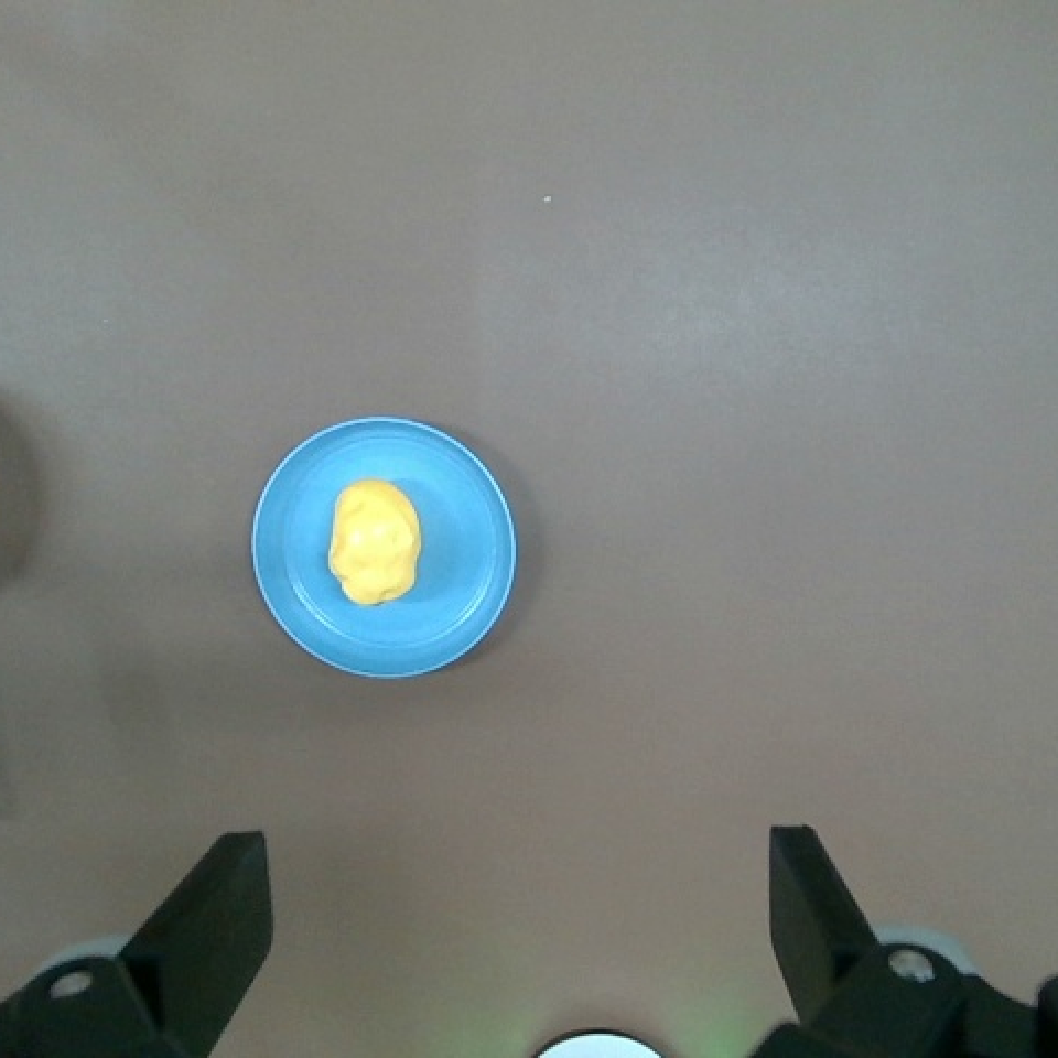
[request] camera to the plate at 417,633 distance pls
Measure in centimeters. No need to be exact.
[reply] about 67 cm
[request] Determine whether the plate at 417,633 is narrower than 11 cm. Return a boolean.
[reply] false
